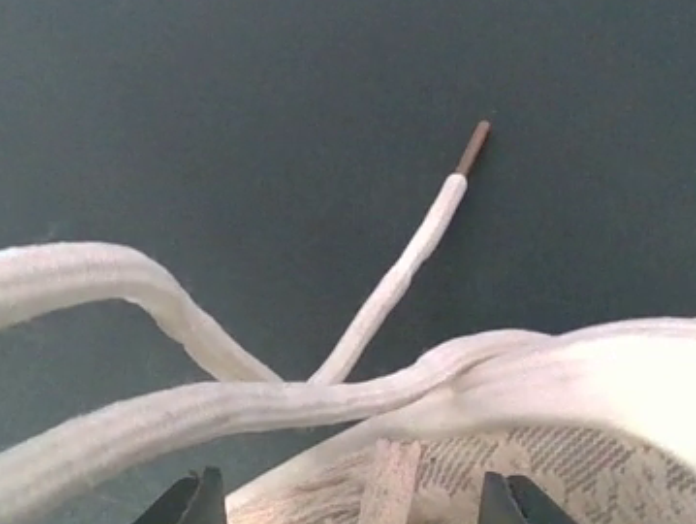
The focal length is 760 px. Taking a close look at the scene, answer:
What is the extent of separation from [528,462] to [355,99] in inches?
5.19

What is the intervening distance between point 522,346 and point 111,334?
0.12 m

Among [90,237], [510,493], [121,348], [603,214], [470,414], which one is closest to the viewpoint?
[510,493]

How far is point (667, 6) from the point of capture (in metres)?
0.20

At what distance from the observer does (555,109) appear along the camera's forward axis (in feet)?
0.64

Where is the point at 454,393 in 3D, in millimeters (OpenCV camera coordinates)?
(17, 21, 124)

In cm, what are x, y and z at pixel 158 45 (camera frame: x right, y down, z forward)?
(-6.5, -7.3, 25.5)

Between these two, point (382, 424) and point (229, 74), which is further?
point (229, 74)

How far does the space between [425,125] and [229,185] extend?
0.06 meters

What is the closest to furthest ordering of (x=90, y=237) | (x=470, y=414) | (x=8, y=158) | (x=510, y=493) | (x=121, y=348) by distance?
1. (x=510, y=493)
2. (x=470, y=414)
3. (x=121, y=348)
4. (x=90, y=237)
5. (x=8, y=158)

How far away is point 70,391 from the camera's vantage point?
200 mm

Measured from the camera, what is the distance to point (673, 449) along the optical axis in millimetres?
103

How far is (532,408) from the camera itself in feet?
0.37

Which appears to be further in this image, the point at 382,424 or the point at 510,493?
the point at 382,424

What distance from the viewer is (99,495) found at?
0.18m

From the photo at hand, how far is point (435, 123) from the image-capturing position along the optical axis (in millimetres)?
205

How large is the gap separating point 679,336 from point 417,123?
4.35 inches

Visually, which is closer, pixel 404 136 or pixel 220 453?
pixel 220 453

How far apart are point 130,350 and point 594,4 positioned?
156 mm

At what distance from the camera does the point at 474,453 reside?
0.377ft

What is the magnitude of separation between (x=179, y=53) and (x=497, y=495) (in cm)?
20.5

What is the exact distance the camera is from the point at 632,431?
106 mm

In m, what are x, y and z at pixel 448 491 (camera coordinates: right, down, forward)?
(0.015, 0.035, 0.116)
